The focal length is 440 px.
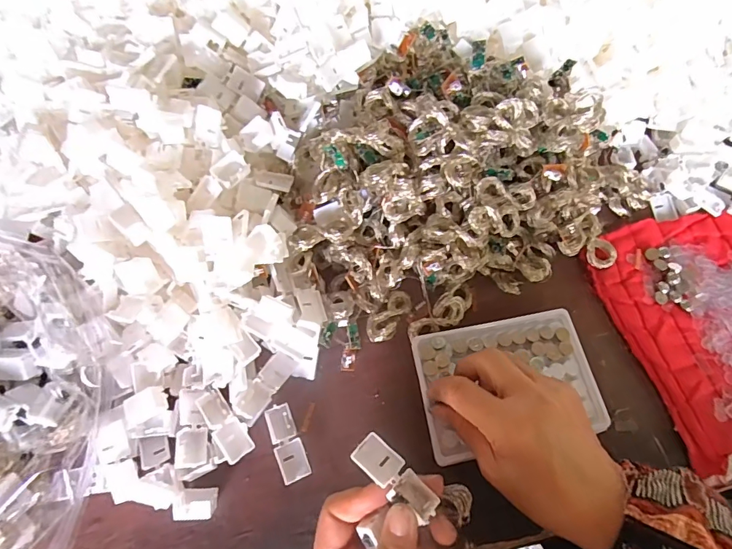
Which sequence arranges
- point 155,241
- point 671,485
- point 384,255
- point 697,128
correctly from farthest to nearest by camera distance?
point 697,128 → point 384,255 → point 155,241 → point 671,485

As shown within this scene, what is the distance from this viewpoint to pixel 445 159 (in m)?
0.340

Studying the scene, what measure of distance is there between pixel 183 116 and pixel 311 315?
173mm

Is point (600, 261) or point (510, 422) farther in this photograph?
point (600, 261)

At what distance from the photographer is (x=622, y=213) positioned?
39.6cm

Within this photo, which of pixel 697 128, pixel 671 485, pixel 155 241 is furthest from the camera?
pixel 697 128

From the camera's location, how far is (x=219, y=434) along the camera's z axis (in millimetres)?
323

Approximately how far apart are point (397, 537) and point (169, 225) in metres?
0.251

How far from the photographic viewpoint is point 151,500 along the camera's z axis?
312 mm

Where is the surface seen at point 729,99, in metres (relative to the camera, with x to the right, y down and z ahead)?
(0.361, -0.174, 0.404)

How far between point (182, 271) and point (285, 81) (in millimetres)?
178

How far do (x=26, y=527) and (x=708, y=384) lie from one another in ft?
1.628

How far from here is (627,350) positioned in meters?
0.347

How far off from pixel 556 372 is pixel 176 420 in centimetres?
28.7

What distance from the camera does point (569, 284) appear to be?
1.223ft

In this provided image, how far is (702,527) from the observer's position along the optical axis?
0.723 ft

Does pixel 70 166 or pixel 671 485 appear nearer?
pixel 671 485

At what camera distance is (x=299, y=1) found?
14.57 inches

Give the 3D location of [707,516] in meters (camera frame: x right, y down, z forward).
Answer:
(0.195, 0.138, 0.233)

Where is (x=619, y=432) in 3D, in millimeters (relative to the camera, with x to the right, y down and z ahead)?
(196, 121, 320)

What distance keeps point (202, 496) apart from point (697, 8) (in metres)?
0.599

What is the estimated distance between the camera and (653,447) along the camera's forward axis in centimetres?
31.1
